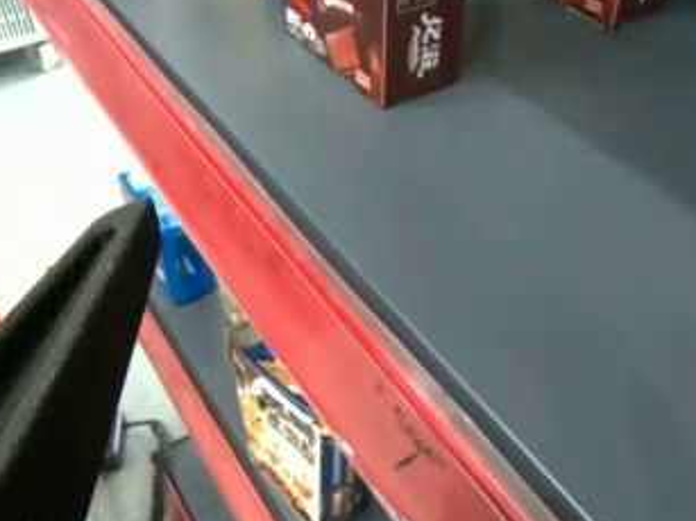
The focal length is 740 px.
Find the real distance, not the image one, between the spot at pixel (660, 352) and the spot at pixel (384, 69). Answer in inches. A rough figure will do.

around 7 in

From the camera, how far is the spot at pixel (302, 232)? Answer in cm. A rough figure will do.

around 31 cm

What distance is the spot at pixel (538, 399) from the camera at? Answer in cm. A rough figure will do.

around 24 cm

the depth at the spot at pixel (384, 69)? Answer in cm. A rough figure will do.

around 35 cm

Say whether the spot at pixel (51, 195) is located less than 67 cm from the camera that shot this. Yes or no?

no

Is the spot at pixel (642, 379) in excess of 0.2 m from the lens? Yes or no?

yes

